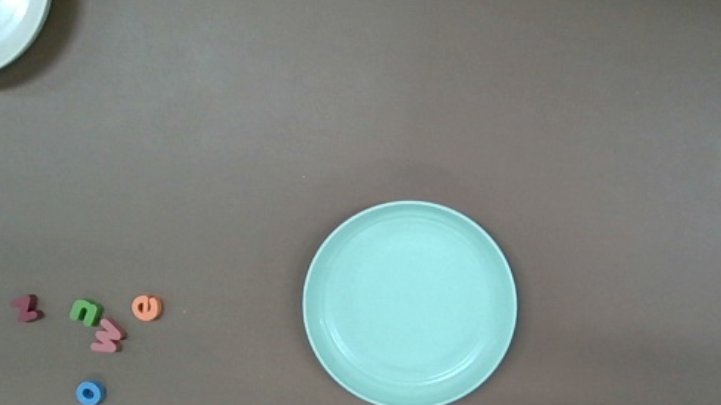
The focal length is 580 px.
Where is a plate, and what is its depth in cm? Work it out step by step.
Position in the image: (409, 293)
Opposite edges: (304, 305), (515, 305)
Span in pixels = 515 − 304 = 211 px
True span ≈ 19.9 cm
Distance = focal length × true span ÷ span in pixels = 580 × 19.9 ÷ 211 = 54.7 cm
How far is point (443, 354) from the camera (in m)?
0.561
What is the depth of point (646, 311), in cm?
55.5
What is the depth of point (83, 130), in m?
0.537
